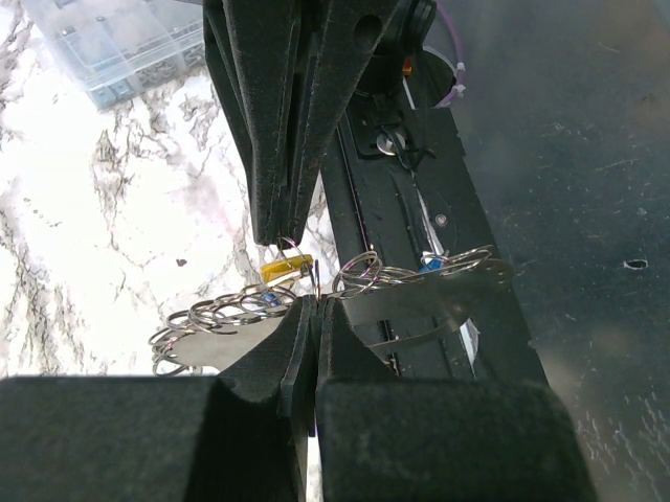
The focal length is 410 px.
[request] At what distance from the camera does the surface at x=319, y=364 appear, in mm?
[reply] 87 mm, roughly.
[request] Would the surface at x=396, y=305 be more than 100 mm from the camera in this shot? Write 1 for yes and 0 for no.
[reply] 1
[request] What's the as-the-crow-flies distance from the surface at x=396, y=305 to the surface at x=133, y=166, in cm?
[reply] Looks like 33.8 cm.
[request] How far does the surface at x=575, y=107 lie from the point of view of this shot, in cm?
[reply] Estimated at 47.5 cm.
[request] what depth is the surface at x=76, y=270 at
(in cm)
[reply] I'd say 35.4 cm.
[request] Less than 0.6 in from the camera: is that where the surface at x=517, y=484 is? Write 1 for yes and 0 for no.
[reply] 0
